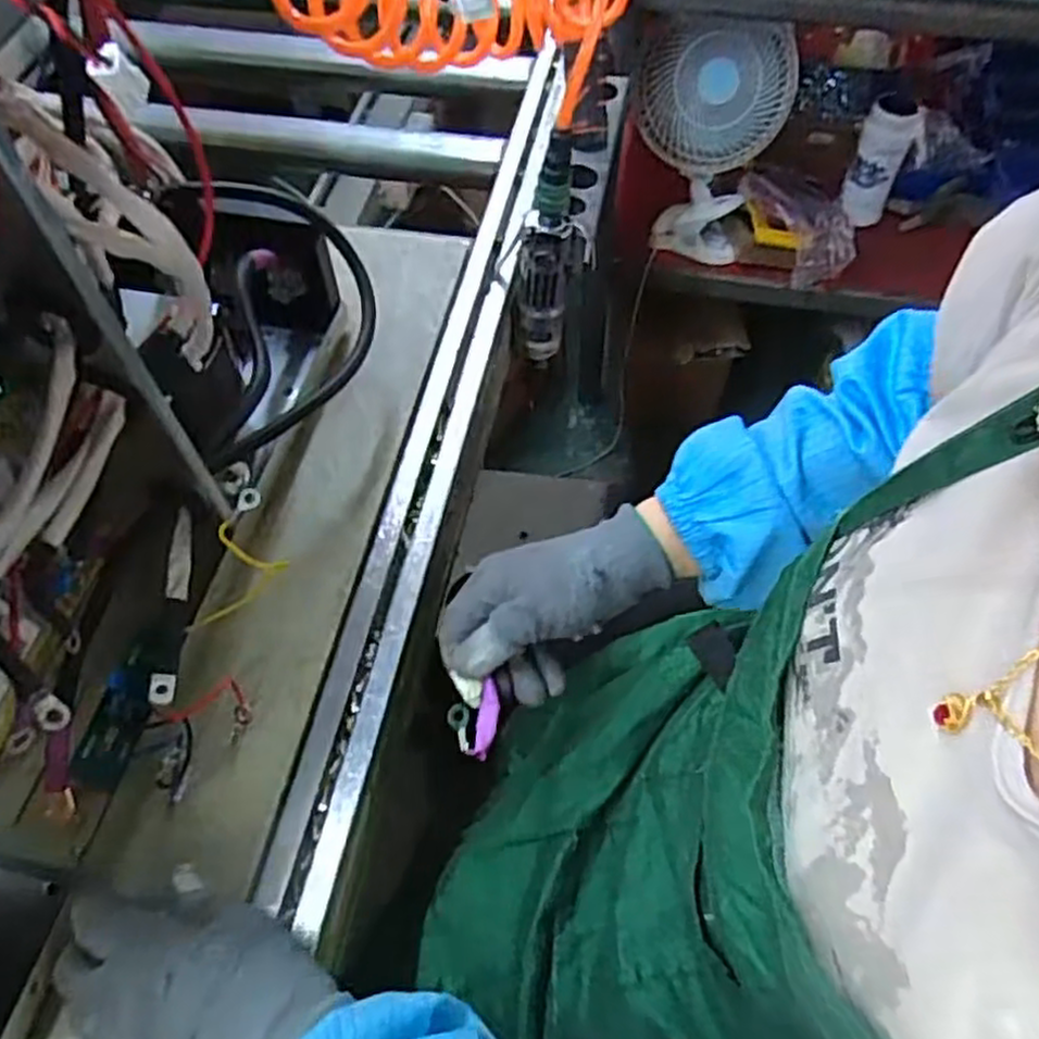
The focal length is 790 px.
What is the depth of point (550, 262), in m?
0.617
